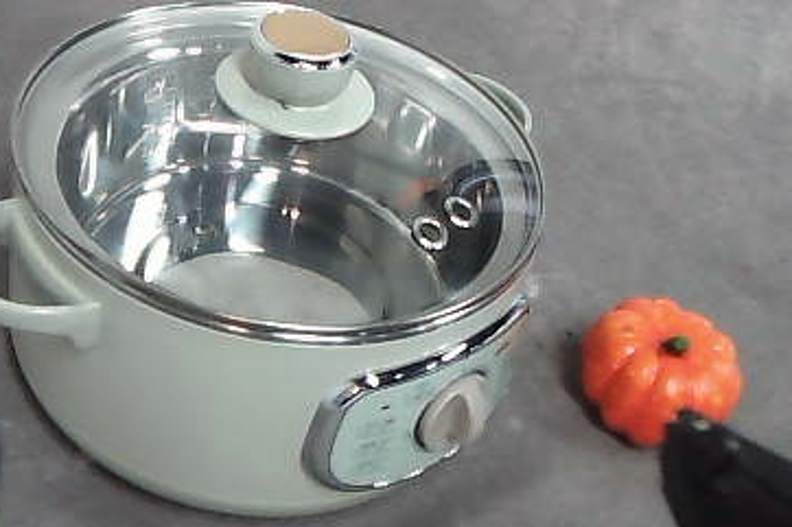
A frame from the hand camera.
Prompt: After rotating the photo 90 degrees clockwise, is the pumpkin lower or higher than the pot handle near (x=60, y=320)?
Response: lower

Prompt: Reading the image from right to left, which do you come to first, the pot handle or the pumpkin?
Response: the pumpkin

